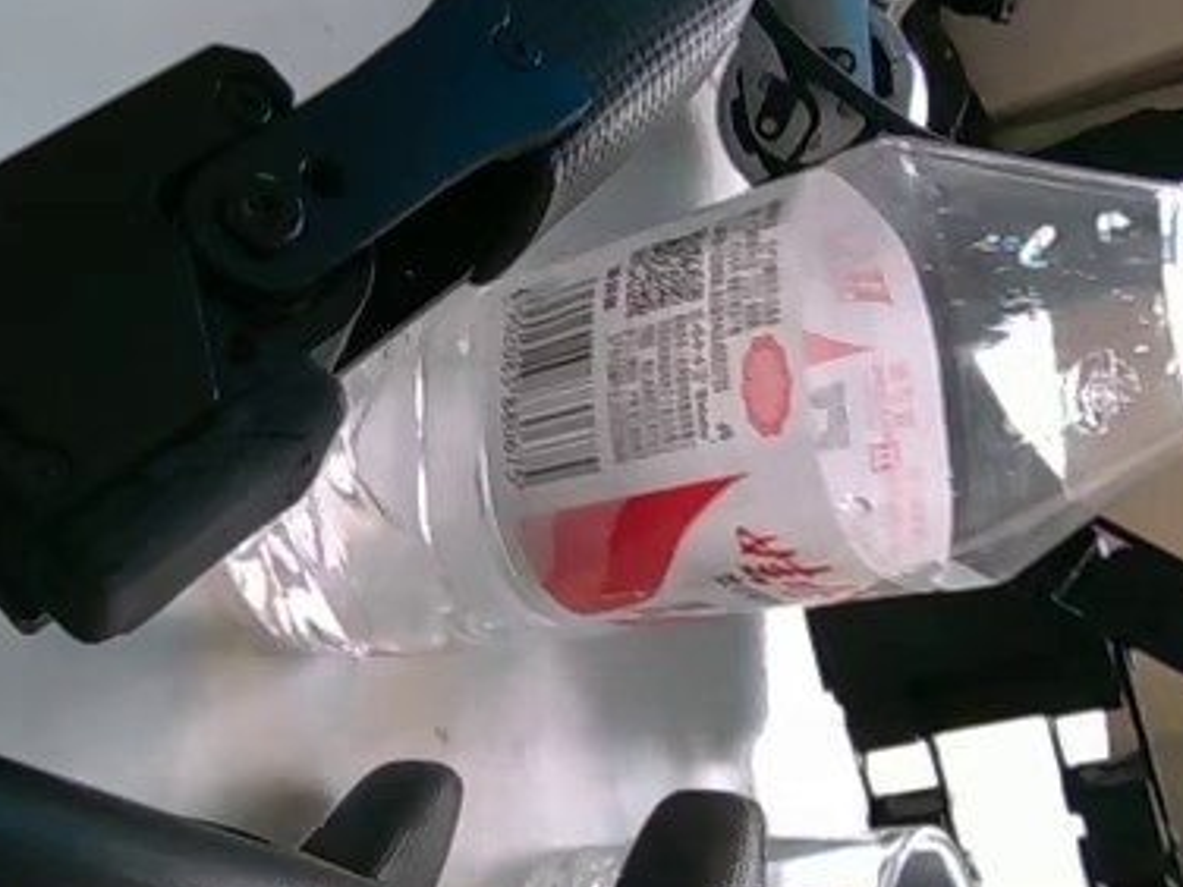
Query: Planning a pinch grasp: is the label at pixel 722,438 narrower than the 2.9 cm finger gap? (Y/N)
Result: N
